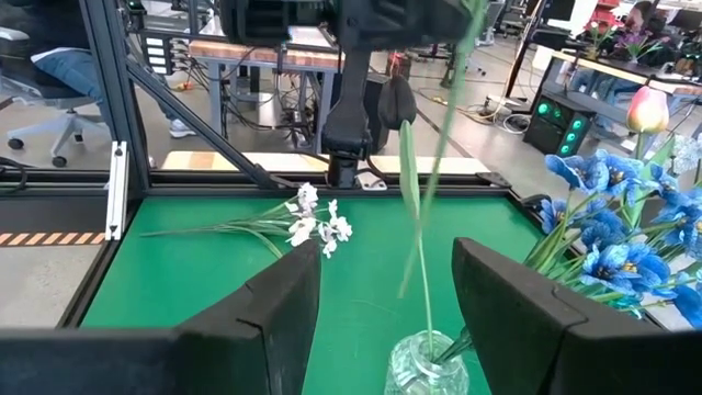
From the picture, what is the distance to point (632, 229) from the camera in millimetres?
198

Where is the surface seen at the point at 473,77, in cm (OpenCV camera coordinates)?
(174.1, -166.4, 500.3)

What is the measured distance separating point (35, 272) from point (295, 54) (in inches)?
61.47

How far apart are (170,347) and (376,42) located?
0.20m

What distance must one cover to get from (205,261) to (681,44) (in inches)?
149.14

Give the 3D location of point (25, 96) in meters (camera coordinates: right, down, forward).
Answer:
(-1.828, -0.562, 1.999)

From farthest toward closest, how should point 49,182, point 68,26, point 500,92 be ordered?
point 500,92
point 68,26
point 49,182

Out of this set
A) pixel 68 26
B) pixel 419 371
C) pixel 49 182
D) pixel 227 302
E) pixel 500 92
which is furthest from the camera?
pixel 500 92

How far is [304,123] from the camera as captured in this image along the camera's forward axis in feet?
8.18

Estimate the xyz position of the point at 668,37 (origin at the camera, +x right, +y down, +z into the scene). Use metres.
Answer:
(2.503, -1.237, 2.781)

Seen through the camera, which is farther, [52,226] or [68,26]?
[68,26]

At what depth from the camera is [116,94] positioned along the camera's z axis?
52.0cm

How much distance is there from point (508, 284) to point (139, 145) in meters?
0.62

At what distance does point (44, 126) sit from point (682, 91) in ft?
14.87

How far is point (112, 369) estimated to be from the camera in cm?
3.5

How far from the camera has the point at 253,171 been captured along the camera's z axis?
64.0cm

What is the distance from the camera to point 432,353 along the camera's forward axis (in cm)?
31.0

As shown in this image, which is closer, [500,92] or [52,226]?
[52,226]

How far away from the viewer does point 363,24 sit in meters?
0.20

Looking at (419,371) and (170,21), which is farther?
(170,21)

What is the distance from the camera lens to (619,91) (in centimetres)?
304.3

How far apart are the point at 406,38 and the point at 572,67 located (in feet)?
12.84

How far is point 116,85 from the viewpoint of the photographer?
51.3 centimetres
